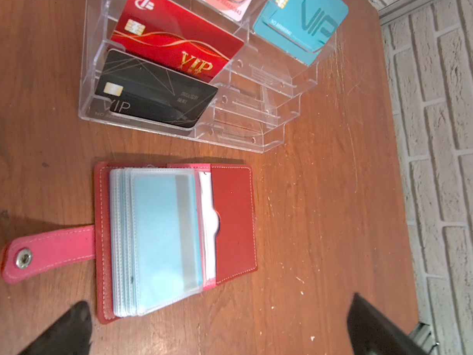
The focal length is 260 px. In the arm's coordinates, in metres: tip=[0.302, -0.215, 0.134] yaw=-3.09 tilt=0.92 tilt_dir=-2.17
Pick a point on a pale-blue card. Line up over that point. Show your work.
Pale-blue card: pixel (165, 238)
Spot straight below the gripper: (116, 273)
Gap right in the picture ≈ 0.033 m
Gap up in the picture ≈ 0.020 m
Picture right, in the arm's axes = (cos(yaw), sin(yaw)) = (cos(-3.09), sin(-3.09)) = (-0.999, -0.052)
Picture up, in the arm's axes = (-sin(yaw), cos(yaw)) = (0.052, -0.999)
Move = gap right · picture right + gap up · picture up = 0.033 · (-0.999, -0.052) + 0.020 · (0.052, -0.999) = (-0.032, -0.022) m
Goal = tip + move = (0.302, -0.215) + (-0.032, -0.022) = (0.270, -0.237) m
Length of the move = √((-0.032)² + (-0.022)²) = 0.039 m
Already lined up (within 0.02 m)? 0.039 ≥ 0.02, so no
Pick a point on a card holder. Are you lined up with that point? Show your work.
Card holder: pixel (234, 222)
Spot straight below the gripper: (116, 273)
Gap right in the picture ≈ 0.111 m
Gap up in the picture ≈ 0.032 m
Picture right, in the arm's axes = (cos(yaw), sin(yaw)) = (cos(-3.09), sin(-3.09)) = (-0.999, -0.052)
Picture up, in the arm's axes = (-sin(yaw), cos(yaw)) = (0.052, -0.999)
Move = gap right · picture right + gap up · picture up = 0.111 · (-0.999, -0.052) + 0.032 · (0.052, -0.999) = (-0.109, -0.038) m
Goal = tip + move = (0.302, -0.215) + (-0.109, -0.038) = (0.193, -0.253) m
Length of the move = √((-0.109)² + (-0.038)²) = 0.115 m
Lined up (within 0.02 m)? 0.115 ≥ 0.02, so no
